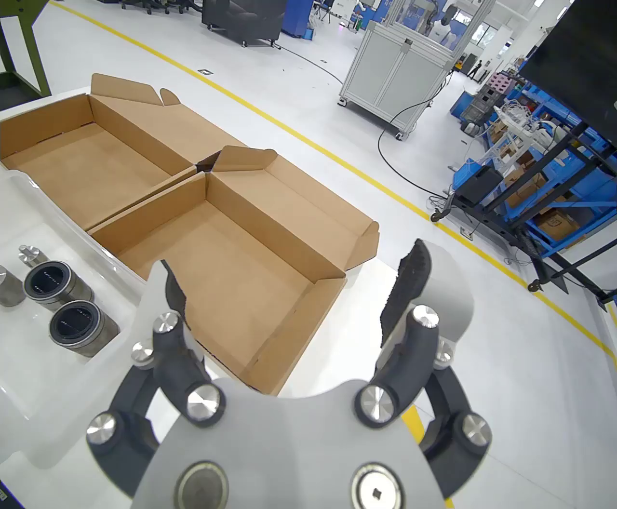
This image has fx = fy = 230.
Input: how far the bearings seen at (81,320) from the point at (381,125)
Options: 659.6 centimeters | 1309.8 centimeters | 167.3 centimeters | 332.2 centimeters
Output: 332.2 centimeters
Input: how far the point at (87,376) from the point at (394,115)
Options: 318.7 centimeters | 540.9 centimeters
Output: 318.7 centimeters
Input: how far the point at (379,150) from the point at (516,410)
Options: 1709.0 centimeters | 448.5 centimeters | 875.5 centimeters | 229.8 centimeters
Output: 229.8 centimeters
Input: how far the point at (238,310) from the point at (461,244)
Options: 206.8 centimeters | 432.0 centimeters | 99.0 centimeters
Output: 206.8 centimeters
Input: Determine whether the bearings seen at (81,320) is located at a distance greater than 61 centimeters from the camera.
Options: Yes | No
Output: No
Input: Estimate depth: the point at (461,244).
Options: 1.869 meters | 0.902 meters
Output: 1.869 meters
